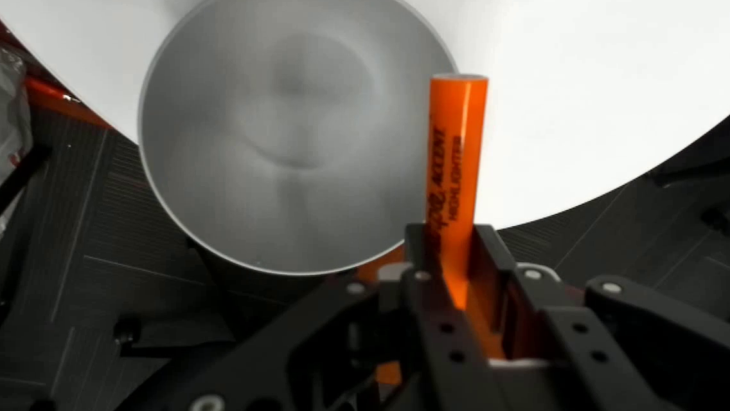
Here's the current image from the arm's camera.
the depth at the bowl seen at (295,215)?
0.322 m.

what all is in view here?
A gripper with an orange highlighter, a grey bowl, a white table, and a dark floor with some chair or table legs.

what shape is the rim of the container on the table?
Round

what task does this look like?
Likely putting a highlighter in a bowl, or taking it out

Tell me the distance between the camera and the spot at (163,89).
0.216 m.

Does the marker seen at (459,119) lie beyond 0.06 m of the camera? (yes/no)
Yes.

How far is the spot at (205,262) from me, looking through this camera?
1.282 m.

